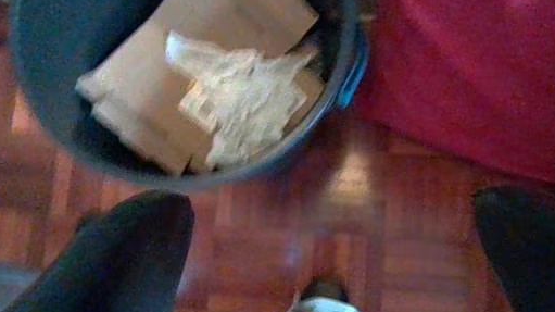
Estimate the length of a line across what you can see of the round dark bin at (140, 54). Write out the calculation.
Actual size ≈ 30.3 cm
Endpoints: (13, 54), (366, 54)
Size in the image = 366 - 13 = 353 px
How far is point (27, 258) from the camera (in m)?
0.652
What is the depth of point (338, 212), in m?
0.630
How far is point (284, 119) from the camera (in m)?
0.458
